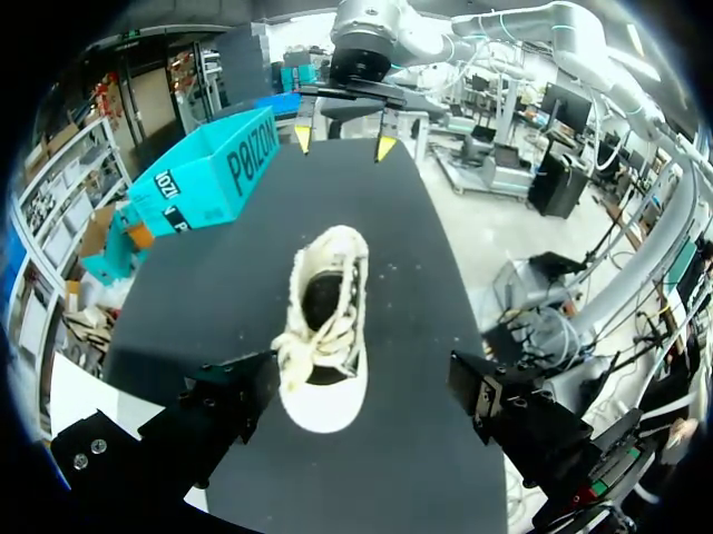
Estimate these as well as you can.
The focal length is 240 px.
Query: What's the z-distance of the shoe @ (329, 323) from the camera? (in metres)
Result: 0.210 meters or so.
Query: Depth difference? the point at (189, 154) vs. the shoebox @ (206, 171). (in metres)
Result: Close to 0.216 meters.
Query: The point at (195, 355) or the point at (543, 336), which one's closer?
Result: The point at (195, 355) is closest.
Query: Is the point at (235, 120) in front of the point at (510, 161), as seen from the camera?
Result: Yes
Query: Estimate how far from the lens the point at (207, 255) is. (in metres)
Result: About 0.368 meters from the camera.
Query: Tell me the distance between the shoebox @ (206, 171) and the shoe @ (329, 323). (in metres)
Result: The distance is about 0.358 meters.
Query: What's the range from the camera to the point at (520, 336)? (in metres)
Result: I'd estimate 0.881 meters.
